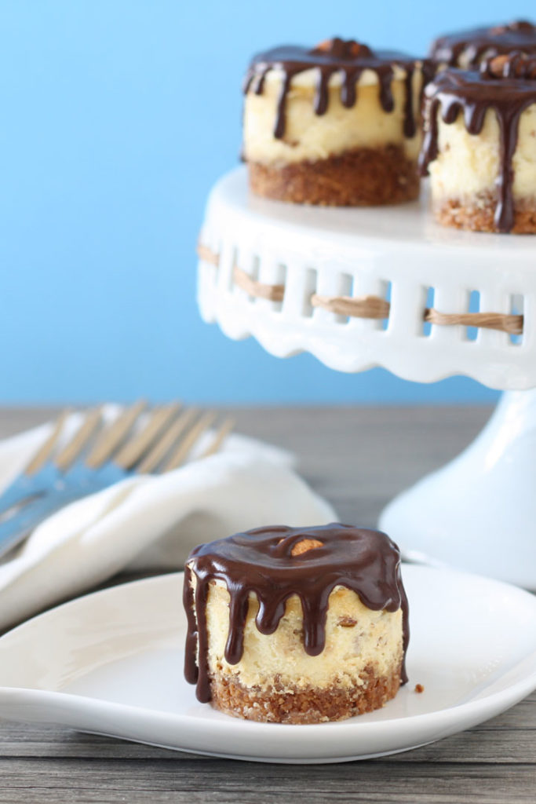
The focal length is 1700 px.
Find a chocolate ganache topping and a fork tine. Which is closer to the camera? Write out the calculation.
Chocolate ganache topping: at (286, 579), depth: about 41.1 cm
Fork tine: at (114, 435), depth: about 64.5 cm
Compare the depths: 41.1 < 64.5
Closer: chocolate ganache topping
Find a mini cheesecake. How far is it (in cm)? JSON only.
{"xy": [297, 623], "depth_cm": 41.5}
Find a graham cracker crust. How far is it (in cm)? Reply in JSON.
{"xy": [302, 699], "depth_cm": 41.8}
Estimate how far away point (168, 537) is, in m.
0.547
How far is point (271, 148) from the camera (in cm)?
53.3
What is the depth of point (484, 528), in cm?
53.9
